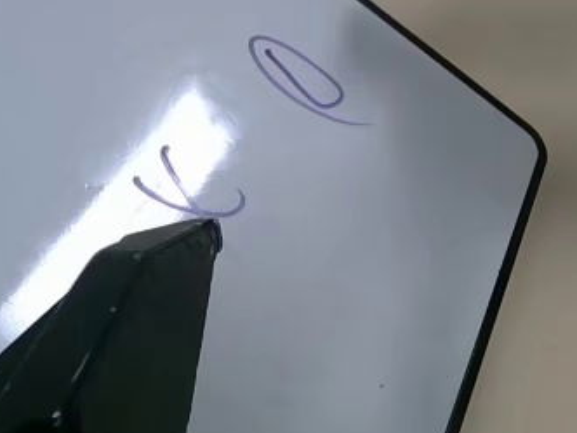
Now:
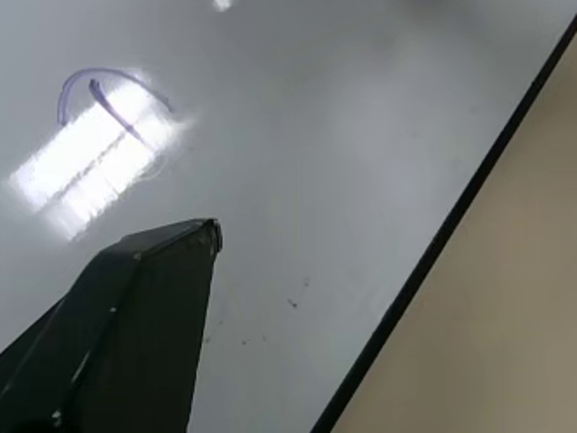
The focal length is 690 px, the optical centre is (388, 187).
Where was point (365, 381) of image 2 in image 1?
out of view
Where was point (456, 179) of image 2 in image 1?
[432, 420]
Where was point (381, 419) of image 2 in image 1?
out of view
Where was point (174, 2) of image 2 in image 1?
hidden
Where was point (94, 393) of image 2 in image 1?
on the gripper
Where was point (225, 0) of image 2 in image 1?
hidden
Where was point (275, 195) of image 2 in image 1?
out of view
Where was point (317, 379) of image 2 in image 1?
out of view
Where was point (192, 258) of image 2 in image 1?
on the gripper
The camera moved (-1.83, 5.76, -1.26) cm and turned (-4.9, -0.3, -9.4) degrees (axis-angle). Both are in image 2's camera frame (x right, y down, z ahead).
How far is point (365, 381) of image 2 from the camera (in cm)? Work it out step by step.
In image 1: out of view, so can't triangulate
Estimated depth ~ 19.4 cm
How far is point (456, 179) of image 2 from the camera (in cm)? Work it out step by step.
In image 1: (432, 420)
Lens distortion: small
Corrected for the turn = (432, 420) rotated by (4.9, 0.3, 9.4) degrees = (402, 360)
Parallax in y = 360 - 179 = 181 px
Pixels from centre = 360 - 187 = 173 px
Depth = (focal length * move down - pixels from centre * move ahead) / parallax = (690 * 5.76 - 173 * (-1.26)) / 181 = (3974.4 - (-217.98)) / 181 = 4192.38 / 181 = 23.2 cm
